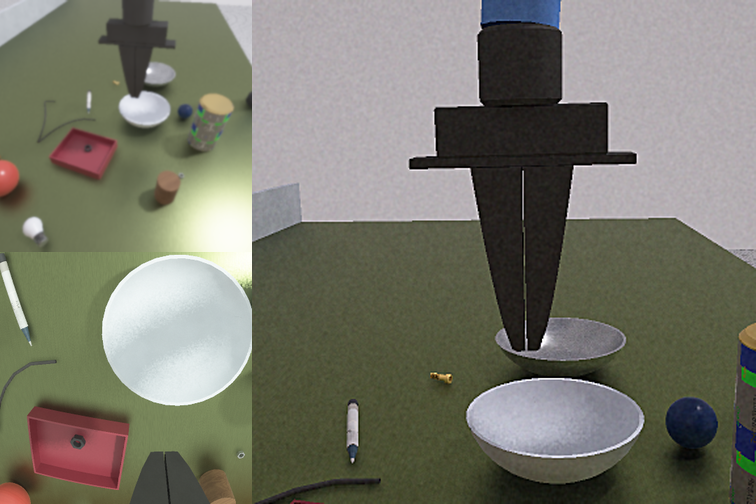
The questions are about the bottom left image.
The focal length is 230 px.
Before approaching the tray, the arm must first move 11.0 cm to the left and 11.3 cm down.
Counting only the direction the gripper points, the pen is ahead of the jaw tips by 10.5 cm.
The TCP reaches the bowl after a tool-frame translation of 1.9 cm to the right, 5.9 cm up and 11.0 cm forward.
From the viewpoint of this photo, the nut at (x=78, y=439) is 26.3 cm away.
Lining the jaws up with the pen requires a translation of 14.9 cm to the left and 10.2 cm up.
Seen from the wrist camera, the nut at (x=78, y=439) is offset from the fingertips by 9.3 cm to the left.
